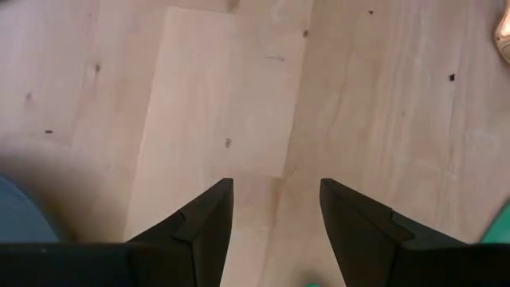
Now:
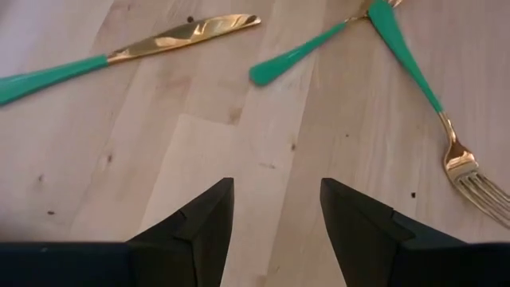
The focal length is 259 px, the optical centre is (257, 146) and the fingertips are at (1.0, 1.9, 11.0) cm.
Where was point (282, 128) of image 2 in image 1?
[291, 13]
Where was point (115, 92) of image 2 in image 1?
out of view
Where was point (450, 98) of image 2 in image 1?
out of view
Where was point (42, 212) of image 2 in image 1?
[40, 131]
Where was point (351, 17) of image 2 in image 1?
out of view
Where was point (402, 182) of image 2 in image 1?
[438, 65]
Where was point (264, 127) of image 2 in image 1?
[269, 13]
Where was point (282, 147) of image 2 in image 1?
[292, 35]
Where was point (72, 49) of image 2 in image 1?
out of view
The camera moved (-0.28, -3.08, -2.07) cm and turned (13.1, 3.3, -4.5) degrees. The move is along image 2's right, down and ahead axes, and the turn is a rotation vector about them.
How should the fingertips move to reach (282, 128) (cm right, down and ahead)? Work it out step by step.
In image 1: (291, 13)
Lens distortion: small
Without the rotation = (291, 13) rotated by (-13.1, -3.3, 4.5) degrees = (281, 84)
Shift in y = 84 - 128 = -44 px
Pixels from centre = 84 - 146 = -62 px
Depth = (focal length * move down - pixels from centre * move ahead) / shift = (259 * (-3.08) - (-62) * (-2.07)) / (-44) = (-797.72 - 128.34) / (-44) = -926.06 / (-44) = 21.0 cm
Right of the camera = (x - centre x) * depth / focal length = (282 - 257) * 21.0 / 259 = 2.0 cm
Down from the camera = (y - centre y) * depth / focal length = (128 - 146) * 21.0 / 259 = -1.5 cm
Offset = (right, down, depth) - fingertips = (2.0, -1.5, 21.0) - (1.0, 1.9, 11.0) = (1.0, -3.4, 10.0) cm
If I closed now, would that point be between the fingertips? no
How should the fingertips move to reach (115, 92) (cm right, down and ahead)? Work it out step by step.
In image 1: out of view, so can't triangulate
Estimated depth: about 20.9 cm
Right of the camera = (x - centre x) * depth / focal length = (115 - 257) * 20.9 / 259 = -11.5 cm
Down from the camera = (y - centre y) * depth / focal length = (92 - 146) * 20.9 / 259 = -4.4 cm
Offset = (right, down, depth) - fingertips = (-11.5, -4.4, 20.9) - (1.0, 1.9, 11.0) = (-12.5, -6.3, 9.9) cm
If I closed now, would that point be between the fingertips? no
